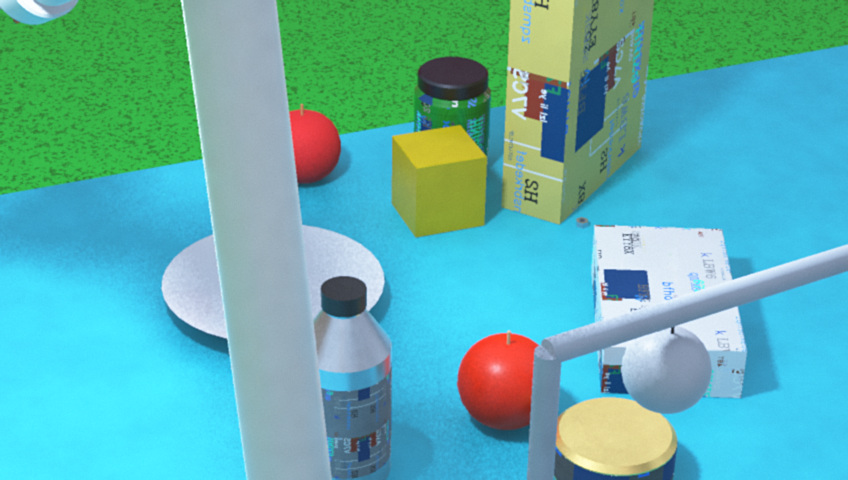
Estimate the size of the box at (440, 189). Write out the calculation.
Physical size ≈ 8.7 cm
Opposite edges: (431, 130), (447, 231)
Size in the image = sqrt((447 - 431)^2 + (231 - 130)^2) = 102 px
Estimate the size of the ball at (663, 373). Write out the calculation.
Physical size ≈ 4.1 cm
Opposite edges: (625, 385), (709, 359)
Size in the image = sqrt((709 - 625)^2 + (385 - 359)^2) = 88 px
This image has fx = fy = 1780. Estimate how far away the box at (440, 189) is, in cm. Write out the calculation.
Depth = focal length * physical size / size in the image = 1780 * 8.7 / 102 = 151.8 cm
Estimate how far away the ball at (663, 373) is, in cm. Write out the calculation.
Depth = focal length * physical size / size in the image = 1780 * 4.1 / 88 = 82.9 cm
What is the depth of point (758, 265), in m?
1.46
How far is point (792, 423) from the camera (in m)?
1.28
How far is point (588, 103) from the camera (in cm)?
149.4
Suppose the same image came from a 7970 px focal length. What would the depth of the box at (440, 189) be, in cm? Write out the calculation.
Depth = focal length * physical size / size in the image = 7970 * 8.7 / 102 = 679.8 cm
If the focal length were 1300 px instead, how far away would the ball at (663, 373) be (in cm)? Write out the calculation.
Depth = focal length * physical size / size in the image = 1300 * 4.1 / 88 = 60.6 cm
